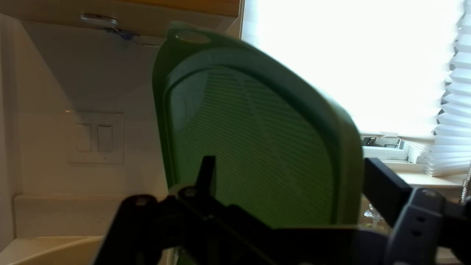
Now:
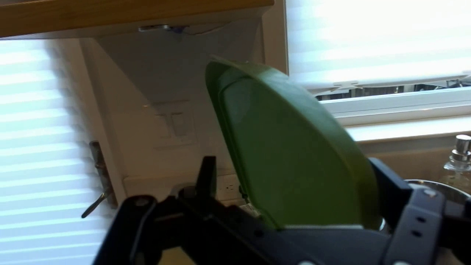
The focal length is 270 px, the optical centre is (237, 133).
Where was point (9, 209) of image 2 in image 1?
out of view
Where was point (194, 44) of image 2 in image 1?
[141, 55]
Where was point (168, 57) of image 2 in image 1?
[108, 63]
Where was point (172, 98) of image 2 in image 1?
[103, 108]
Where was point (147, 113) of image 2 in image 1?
[67, 120]
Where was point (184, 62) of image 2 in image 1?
[125, 72]
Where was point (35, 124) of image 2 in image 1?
out of view
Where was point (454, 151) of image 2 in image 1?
hidden
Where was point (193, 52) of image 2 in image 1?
[138, 63]
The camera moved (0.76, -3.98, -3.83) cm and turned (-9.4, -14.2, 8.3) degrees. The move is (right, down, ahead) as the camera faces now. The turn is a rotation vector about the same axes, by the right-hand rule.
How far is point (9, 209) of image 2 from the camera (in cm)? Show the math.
Same point in image 1: out of view, so can't triangulate
Depth by eye ~ 87.4 cm
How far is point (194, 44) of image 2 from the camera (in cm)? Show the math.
Same point in image 1: (141, 55)
Lens distortion: small
With the camera's turn undone = (141, 55) rotated by (9.4, 14.2, -8.3) degrees = (195, 21)
Disparity in y = 21 - 44 = -23 px
Pixels from centre = 21 - 133 = -112 px
Depth = (focal length * move down - pixels from centre * move ahead) / disparity = (270 * (-3.98) - (-112) * (-3.83)) / (-23) = (-1074.6 - 428.96) / (-23) = -1503.56 / (-23) = 65.4 cm
